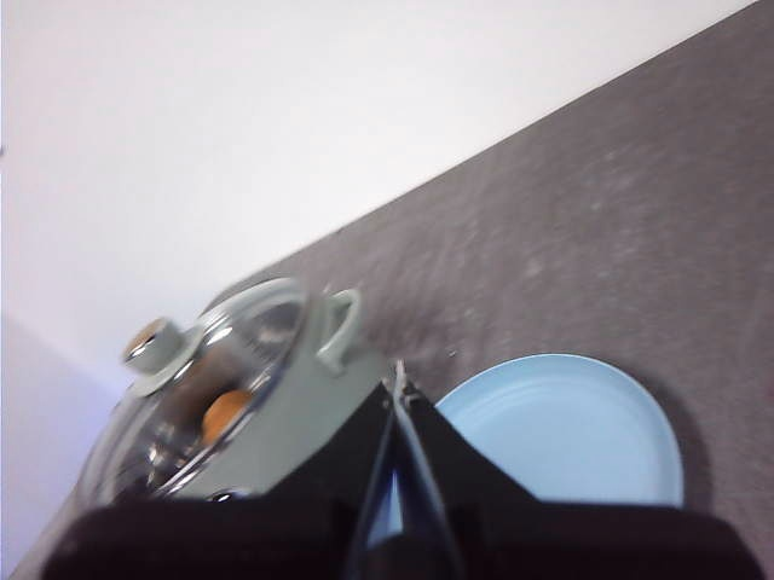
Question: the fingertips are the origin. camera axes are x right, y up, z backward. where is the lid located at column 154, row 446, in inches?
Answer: [-8.5, -4.5, -13.9]

